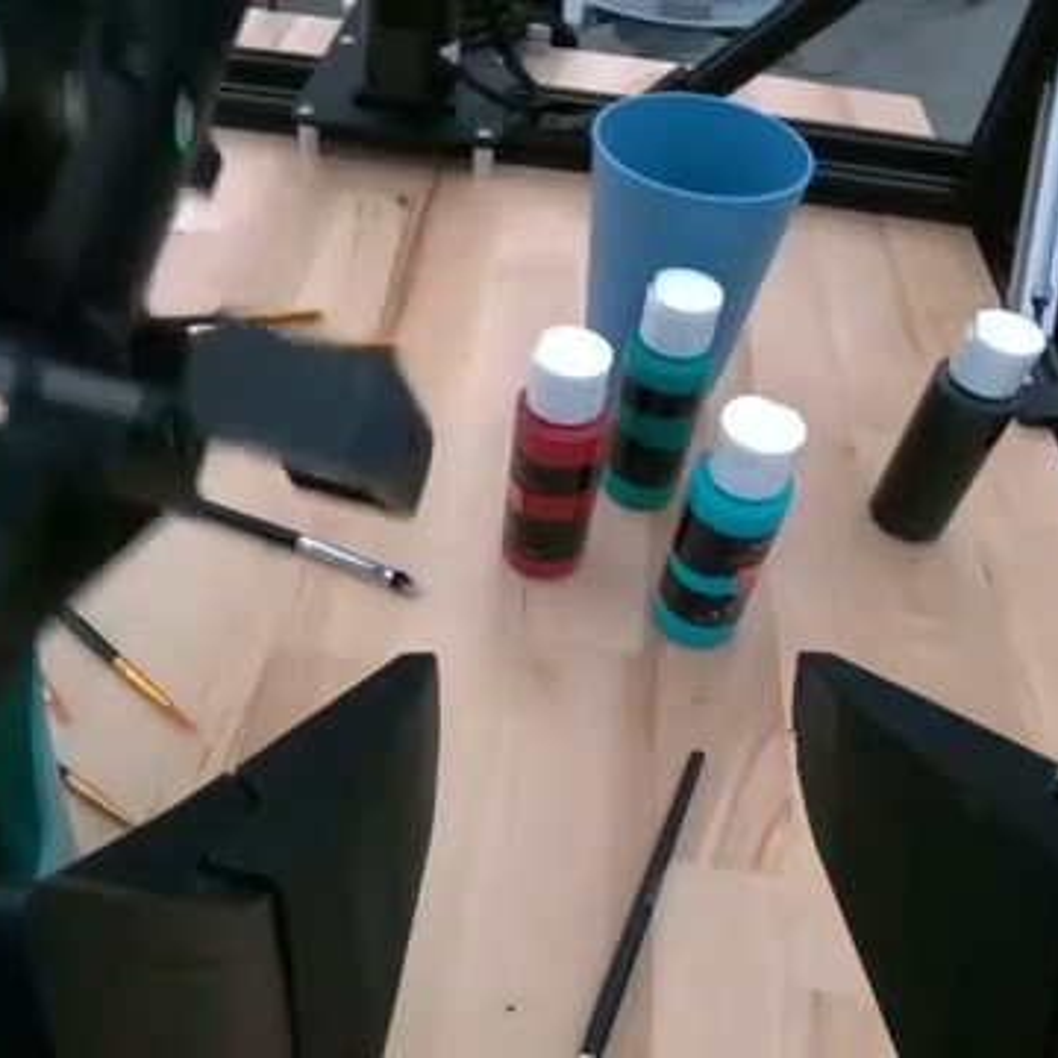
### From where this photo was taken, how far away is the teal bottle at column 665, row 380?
35.7 centimetres

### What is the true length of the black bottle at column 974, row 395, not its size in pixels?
10.1 centimetres

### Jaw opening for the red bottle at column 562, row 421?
3.1 centimetres

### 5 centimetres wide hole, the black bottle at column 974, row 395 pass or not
yes

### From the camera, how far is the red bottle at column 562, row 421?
31.8 centimetres

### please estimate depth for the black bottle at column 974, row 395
35.4 centimetres

